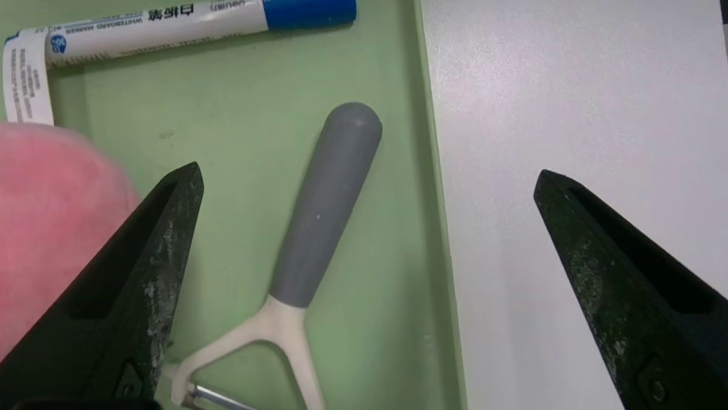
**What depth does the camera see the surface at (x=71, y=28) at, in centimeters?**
Looks like 17.2 cm.

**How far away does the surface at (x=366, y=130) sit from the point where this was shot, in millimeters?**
The depth is 176 mm.

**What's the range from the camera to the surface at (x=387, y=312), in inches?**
Roughly 7.7 in.

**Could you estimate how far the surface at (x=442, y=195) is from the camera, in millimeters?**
It's roughly 195 mm from the lens.

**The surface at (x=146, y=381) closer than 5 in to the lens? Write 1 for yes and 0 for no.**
1

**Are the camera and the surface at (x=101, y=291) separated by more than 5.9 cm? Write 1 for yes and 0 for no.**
1

